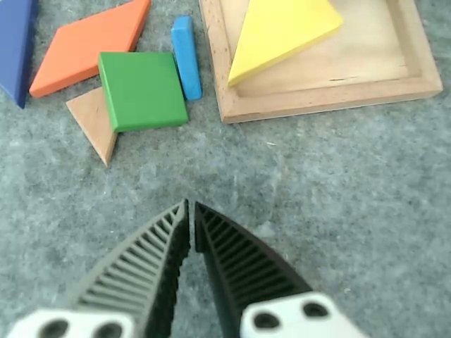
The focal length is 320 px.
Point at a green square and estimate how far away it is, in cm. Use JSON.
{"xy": [139, 81], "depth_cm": 15.3}
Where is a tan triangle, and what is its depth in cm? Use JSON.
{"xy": [88, 109], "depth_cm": 15.3}
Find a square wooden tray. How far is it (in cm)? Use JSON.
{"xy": [378, 60], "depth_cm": 17.5}
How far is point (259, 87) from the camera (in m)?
0.166
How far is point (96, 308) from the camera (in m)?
0.080
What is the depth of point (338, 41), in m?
0.174
